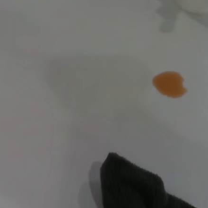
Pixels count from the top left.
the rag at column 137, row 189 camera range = 20cm.
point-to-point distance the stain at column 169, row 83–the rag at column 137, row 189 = 13cm.
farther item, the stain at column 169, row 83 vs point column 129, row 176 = The stain at column 169, row 83.
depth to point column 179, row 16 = 35cm.
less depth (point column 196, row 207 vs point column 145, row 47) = Point column 196, row 207.
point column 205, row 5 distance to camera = 35cm.
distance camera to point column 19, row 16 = 30cm.
